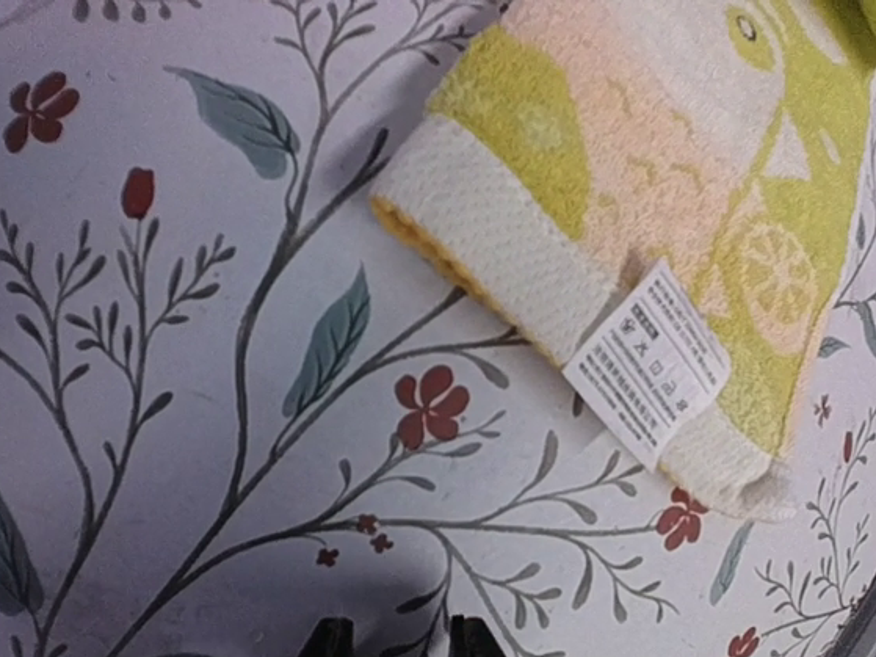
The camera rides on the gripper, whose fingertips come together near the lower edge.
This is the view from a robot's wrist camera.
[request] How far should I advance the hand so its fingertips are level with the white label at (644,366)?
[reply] ~2.4 cm
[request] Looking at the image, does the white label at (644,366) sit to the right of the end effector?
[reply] yes
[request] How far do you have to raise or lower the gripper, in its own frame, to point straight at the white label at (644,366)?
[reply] 4.7 cm up
